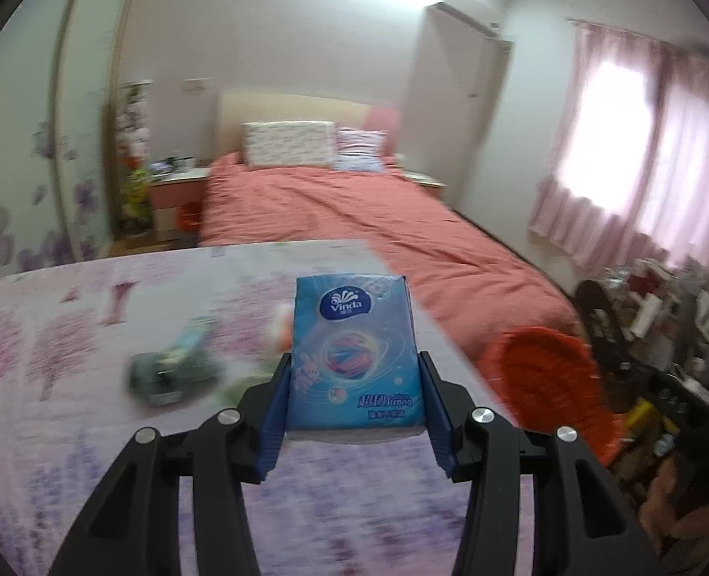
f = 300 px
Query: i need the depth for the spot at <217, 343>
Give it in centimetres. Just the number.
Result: 29.5
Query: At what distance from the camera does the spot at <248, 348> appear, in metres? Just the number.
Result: 0.300
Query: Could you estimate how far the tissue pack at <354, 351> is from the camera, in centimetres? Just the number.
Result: 10.4
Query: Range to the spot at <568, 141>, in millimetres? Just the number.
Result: 1768
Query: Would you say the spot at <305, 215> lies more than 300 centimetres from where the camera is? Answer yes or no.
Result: no
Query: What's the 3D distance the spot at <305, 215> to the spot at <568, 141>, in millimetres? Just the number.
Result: 2273
